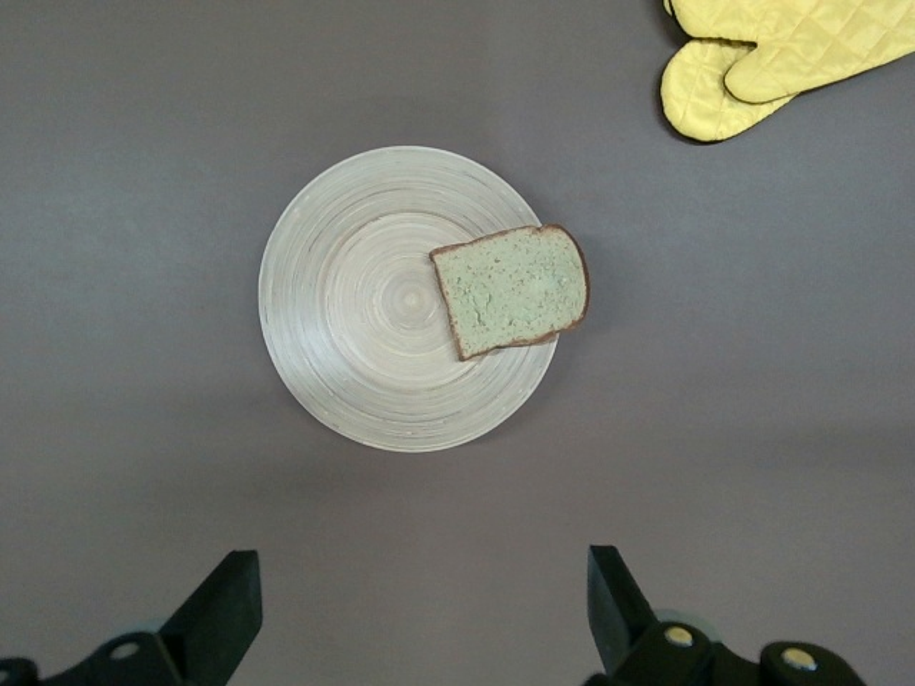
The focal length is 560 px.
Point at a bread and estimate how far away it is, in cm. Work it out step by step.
Position in the image: (512, 289)
Opposite edges: (446, 307), (587, 269)
Size in the image = √((587 − 446)² + (307 − 269)²) = 146 px
Actual size ≈ 14.3 cm
Distance from the camera = focal length × actual size / size in the image = 560 × 14.3 / 146 = 54.8 cm
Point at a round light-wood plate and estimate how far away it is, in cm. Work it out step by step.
Position in the image: (358, 307)
Opposite edges: (381, 149), (425, 450)
Size in the image = √((425 − 381)² + (450 − 149)²) = 304 px
Actual size ≈ 30.1 cm
Distance from the camera = focal length × actual size / size in the image = 560 × 30.1 / 304 = 55.4 cm
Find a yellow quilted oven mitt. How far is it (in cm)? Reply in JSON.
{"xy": [779, 57], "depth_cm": 51.7}
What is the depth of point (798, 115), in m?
0.548
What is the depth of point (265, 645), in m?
0.636
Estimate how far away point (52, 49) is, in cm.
56.7
